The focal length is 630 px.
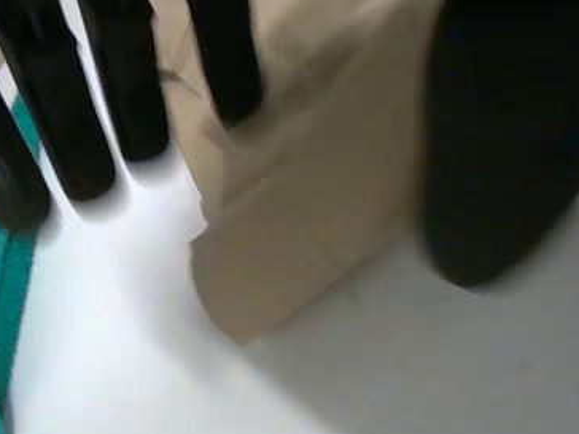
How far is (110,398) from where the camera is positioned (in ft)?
0.695

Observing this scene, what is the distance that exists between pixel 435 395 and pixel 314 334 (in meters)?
0.039

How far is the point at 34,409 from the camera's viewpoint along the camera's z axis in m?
0.237

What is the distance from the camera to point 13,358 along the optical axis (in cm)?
26.7

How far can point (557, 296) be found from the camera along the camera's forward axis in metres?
0.142

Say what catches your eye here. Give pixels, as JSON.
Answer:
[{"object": "tan cloth", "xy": [322, 177]}]

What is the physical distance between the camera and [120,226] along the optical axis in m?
0.266

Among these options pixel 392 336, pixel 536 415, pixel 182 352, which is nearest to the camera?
pixel 536 415

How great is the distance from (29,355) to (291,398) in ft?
0.492

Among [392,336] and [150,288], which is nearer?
[392,336]

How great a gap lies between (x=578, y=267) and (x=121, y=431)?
14.4 cm

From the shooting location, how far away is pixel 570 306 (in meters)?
0.139

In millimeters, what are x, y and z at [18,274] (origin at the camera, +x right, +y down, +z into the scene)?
(-133, 28, 291)

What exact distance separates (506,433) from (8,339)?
0.222 meters

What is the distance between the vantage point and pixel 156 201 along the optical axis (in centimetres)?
25.6

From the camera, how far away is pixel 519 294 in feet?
0.483

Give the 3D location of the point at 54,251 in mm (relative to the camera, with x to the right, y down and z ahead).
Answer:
(-115, 17, 294)

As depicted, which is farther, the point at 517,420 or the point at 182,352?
the point at 182,352
